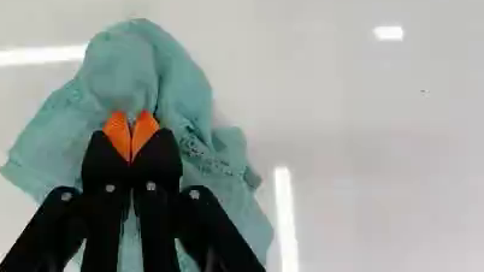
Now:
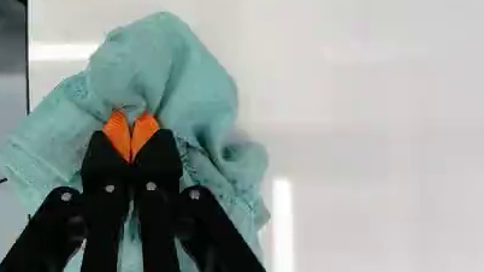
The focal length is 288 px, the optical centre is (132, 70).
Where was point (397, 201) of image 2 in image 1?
[329, 122]
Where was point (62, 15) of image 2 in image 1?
out of view
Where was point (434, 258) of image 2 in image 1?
[371, 176]
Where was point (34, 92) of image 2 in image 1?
out of view
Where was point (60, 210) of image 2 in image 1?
on the gripper
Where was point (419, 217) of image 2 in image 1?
[352, 136]
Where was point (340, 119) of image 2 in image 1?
[266, 47]
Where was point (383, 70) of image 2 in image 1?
out of view
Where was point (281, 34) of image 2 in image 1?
out of view
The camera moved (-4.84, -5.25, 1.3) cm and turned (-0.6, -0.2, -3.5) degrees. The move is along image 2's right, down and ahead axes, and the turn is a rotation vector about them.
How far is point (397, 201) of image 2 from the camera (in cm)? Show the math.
Same point in image 1: (329, 122)
Lens distortion: too large to triangulate
Depth ≈ 21.7 cm
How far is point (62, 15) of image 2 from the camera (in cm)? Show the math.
Same point in image 1: out of view, so can't triangulate
Depth ≈ 21.9 cm
